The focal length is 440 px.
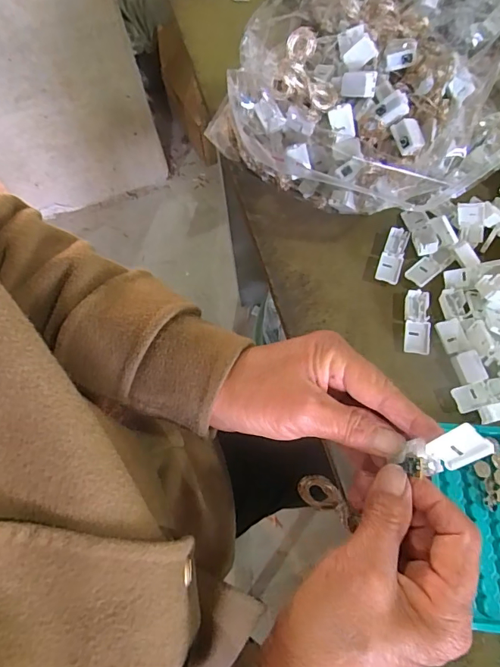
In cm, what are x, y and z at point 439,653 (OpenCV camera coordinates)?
(8.4, 14.1, 19.2)

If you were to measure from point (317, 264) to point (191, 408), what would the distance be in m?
0.201

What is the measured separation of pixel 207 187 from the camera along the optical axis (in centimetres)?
132.6

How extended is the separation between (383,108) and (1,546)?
37.1 cm

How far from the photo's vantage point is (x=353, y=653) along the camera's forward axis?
190 millimetres

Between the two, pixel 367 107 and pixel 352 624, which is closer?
pixel 352 624

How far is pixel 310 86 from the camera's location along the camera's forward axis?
0.338 m

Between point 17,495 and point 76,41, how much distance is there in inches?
40.00

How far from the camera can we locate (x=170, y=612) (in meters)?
0.198

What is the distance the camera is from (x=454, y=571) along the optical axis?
20.1 cm

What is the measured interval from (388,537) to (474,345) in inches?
7.73

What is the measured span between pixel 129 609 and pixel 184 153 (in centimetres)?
137.4

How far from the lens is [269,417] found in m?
0.235

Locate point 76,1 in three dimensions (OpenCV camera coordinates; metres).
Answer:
(-0.334, -0.637, 0.837)

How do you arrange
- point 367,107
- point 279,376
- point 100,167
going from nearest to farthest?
point 279,376 < point 367,107 < point 100,167

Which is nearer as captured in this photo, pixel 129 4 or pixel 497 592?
pixel 497 592

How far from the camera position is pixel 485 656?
0.271 metres

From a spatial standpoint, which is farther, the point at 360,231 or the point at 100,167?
the point at 100,167

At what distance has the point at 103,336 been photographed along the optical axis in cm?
25.5

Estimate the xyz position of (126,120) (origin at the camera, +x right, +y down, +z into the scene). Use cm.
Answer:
(-31.1, -53.7, 110.1)

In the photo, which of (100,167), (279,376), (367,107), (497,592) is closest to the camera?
(279,376)

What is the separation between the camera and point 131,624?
0.613 ft

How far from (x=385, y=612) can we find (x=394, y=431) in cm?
8.6
